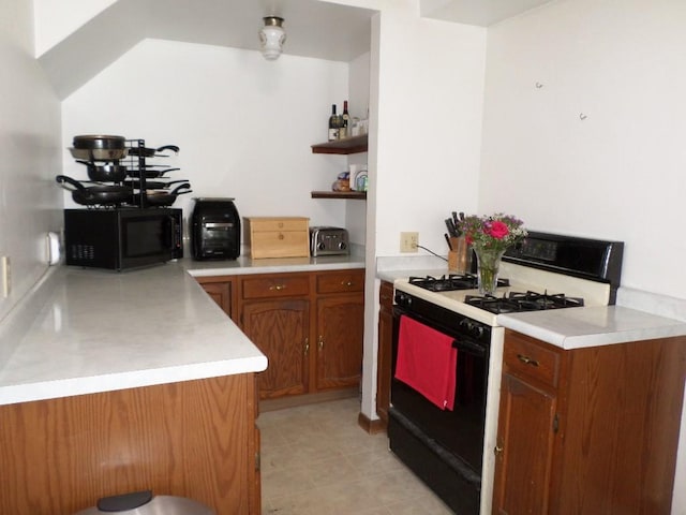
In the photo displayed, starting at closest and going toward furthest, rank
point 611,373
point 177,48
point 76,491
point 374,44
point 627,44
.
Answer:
point 76,491 → point 611,373 → point 627,44 → point 374,44 → point 177,48

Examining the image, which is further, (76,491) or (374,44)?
(374,44)

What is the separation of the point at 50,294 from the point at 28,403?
99cm

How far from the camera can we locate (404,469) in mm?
2477

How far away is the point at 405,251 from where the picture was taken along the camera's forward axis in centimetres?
278

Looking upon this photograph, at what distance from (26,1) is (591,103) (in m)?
2.15

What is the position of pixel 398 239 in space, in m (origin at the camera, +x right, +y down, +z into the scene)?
(0.28, -0.09, 2.75)

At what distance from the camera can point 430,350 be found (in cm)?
218

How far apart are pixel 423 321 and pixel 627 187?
0.95 meters

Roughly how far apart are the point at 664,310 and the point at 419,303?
0.90 metres

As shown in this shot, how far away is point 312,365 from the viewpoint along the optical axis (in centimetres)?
310

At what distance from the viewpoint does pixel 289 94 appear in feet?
11.5

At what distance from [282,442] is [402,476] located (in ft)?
2.15

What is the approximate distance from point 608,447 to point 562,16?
5.81ft

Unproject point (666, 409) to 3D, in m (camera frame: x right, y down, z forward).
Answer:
(1.10, 0.52, 1.82)

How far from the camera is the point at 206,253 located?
10.0 ft

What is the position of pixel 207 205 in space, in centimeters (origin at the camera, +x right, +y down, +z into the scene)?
(-78, -30, 308)

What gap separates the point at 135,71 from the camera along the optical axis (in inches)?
124

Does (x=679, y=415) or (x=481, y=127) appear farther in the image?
(x=481, y=127)

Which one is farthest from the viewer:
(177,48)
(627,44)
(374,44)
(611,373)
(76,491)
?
(177,48)

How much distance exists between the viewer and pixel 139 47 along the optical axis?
313 cm

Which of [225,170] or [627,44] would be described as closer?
[627,44]

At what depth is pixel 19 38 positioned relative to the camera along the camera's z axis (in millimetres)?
1677
